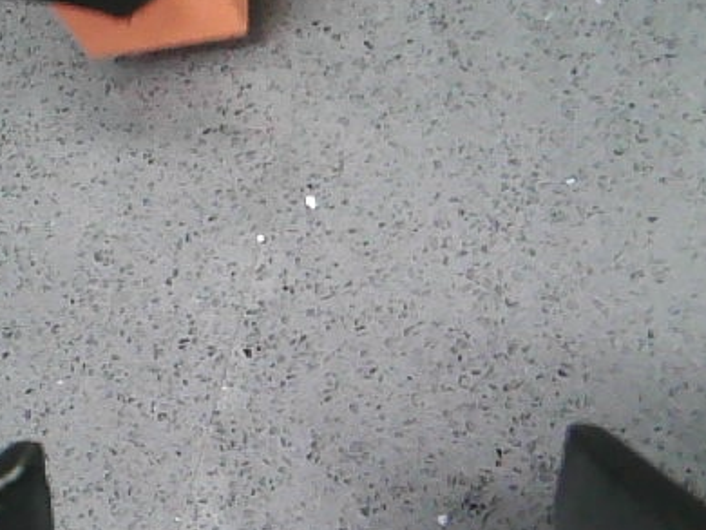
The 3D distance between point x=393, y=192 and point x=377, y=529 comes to 10.7 centimetres.
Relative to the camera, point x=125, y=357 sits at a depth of 29.0 centimetres.
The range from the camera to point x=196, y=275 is 29.7 centimetres.
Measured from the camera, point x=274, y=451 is 27.2 centimetres away.
